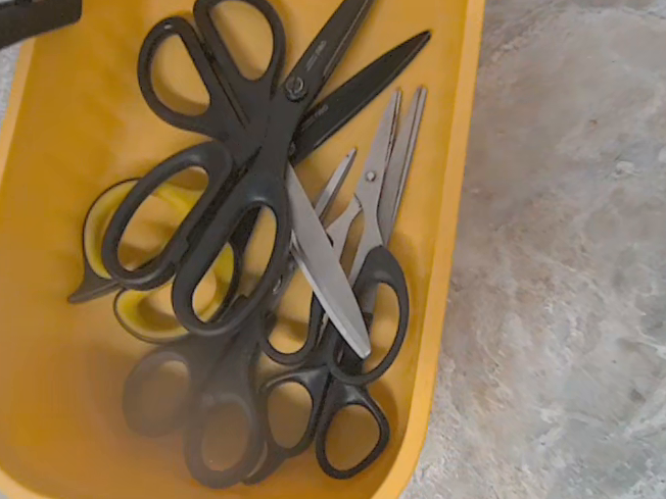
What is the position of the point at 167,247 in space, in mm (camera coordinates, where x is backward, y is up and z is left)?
(-295, 1, 71)

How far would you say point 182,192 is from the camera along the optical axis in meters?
0.305

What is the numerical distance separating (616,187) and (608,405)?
8.1cm

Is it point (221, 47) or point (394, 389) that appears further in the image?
point (221, 47)

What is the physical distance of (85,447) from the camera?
0.278 meters

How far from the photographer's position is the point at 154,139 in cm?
31.6

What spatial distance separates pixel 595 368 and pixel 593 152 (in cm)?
8.2

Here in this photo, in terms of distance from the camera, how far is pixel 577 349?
0.881 ft

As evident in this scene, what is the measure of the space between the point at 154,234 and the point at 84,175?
39mm

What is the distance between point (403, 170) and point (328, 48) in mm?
60

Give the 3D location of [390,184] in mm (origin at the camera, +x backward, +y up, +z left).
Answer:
(-291, 25, -24)

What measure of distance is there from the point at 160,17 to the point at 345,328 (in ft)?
0.541

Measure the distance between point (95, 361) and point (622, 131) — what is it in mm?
239

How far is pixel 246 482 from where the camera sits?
27.5 centimetres

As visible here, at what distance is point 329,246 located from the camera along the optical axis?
28.7 centimetres

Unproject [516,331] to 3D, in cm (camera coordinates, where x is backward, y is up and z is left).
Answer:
(-27.4, -3.1, -7.3)

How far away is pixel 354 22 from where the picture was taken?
0.985 feet

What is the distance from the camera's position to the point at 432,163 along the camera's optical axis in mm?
290

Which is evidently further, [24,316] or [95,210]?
[95,210]

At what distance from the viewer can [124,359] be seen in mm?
300

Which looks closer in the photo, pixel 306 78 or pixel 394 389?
pixel 394 389
